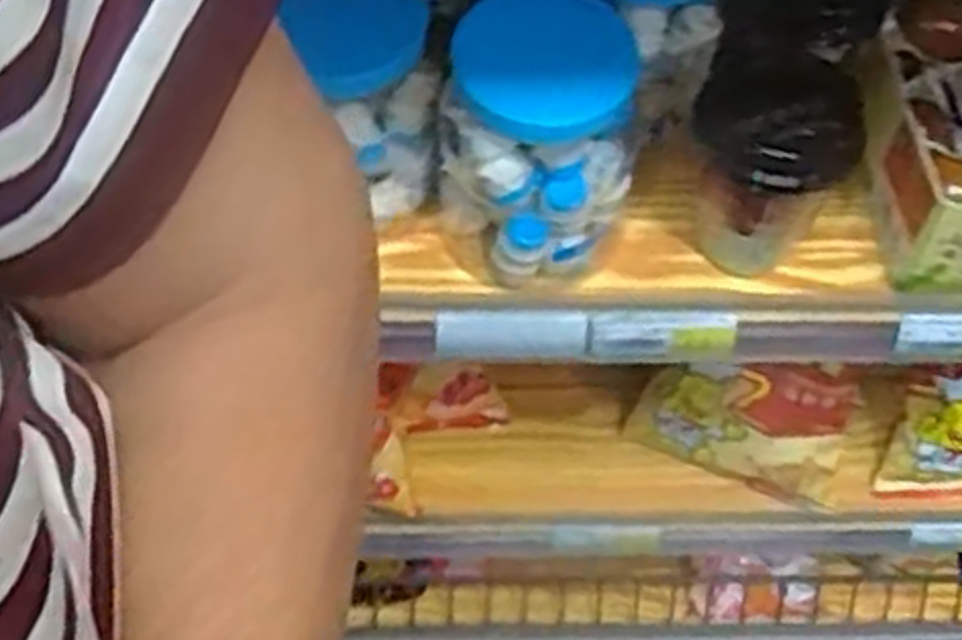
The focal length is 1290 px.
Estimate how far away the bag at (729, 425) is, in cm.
92.7
